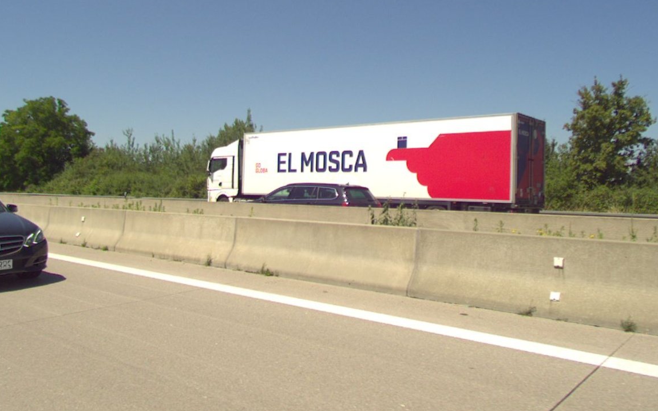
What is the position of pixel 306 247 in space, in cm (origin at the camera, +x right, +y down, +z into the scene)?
(-34, 59, 850)

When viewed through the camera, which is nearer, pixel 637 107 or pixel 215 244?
pixel 215 244

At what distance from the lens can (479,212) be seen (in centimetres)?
921

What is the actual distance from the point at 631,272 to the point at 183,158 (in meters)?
58.1

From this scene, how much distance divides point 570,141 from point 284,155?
12.3 meters

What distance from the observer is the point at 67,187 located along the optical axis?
2522 inches

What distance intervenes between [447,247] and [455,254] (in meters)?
0.14

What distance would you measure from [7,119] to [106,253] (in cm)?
7337

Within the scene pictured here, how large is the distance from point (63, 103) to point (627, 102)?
224 ft

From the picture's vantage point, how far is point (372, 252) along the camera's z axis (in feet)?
25.4

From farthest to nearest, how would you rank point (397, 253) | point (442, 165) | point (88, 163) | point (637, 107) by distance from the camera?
point (88, 163)
point (637, 107)
point (442, 165)
point (397, 253)

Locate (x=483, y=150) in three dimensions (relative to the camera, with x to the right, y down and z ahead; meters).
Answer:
(5.25, -1.83, 19.60)

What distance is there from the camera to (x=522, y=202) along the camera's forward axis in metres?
18.8

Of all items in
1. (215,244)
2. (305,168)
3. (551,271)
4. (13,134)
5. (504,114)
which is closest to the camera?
(551,271)

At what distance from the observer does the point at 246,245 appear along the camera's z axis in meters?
9.33

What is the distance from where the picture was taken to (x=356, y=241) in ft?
26.0

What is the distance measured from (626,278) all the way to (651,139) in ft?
97.8

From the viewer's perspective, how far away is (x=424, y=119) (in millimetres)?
21008

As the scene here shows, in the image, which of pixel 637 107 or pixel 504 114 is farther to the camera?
pixel 637 107

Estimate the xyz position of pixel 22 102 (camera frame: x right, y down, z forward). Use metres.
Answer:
(-40.78, -13.33, 74.05)

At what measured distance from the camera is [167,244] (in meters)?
10.6

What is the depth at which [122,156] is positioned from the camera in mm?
64633
